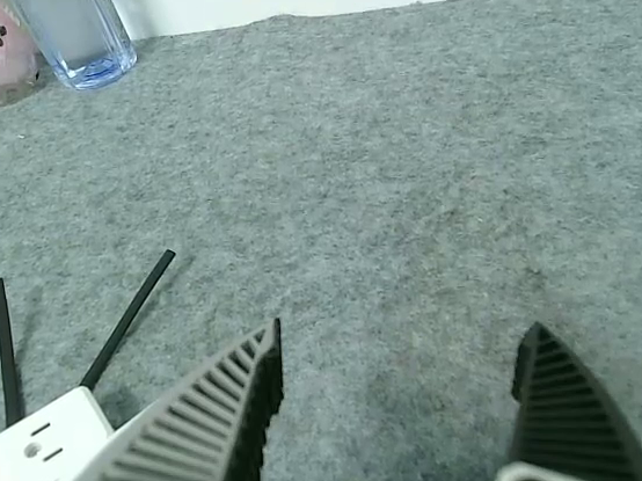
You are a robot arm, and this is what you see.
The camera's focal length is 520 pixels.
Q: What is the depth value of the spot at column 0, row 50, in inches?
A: 14.8
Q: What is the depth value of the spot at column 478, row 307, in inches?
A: 8.8
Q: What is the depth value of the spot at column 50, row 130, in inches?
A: 14.5
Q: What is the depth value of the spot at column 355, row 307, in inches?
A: 9.2
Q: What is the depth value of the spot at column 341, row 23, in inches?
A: 16.0
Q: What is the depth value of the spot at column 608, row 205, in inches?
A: 9.7
